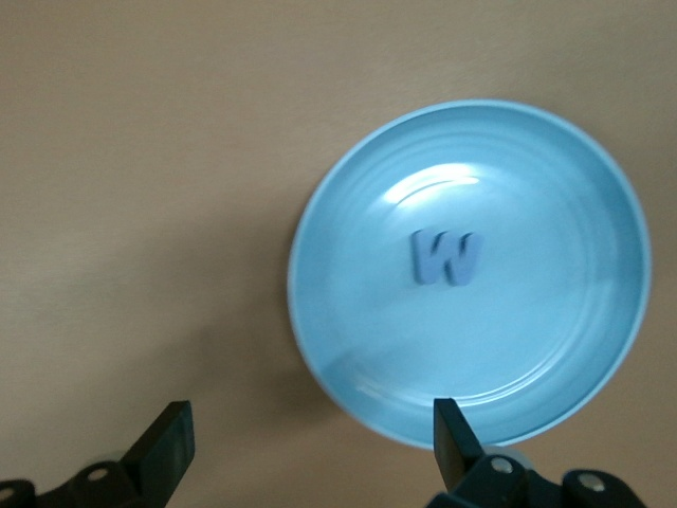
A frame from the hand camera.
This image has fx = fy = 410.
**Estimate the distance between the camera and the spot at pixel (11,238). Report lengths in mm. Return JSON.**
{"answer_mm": 241}

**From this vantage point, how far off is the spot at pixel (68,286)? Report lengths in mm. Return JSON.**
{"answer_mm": 246}

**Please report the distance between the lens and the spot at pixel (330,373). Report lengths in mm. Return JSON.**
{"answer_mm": 235}

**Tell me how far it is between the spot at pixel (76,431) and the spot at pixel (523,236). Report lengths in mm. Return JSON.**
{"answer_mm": 304}

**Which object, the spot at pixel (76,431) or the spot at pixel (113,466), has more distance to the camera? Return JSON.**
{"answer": "spot at pixel (76,431)"}

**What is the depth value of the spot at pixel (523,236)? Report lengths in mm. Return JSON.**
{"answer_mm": 238}

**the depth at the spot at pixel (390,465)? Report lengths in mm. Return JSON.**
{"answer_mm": 267}

